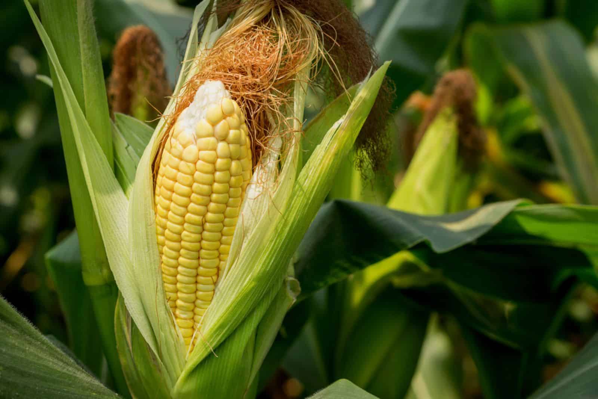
I need the width of the corn cob at (200, 200). (in centimetres) Spell it out.
=> five centimetres
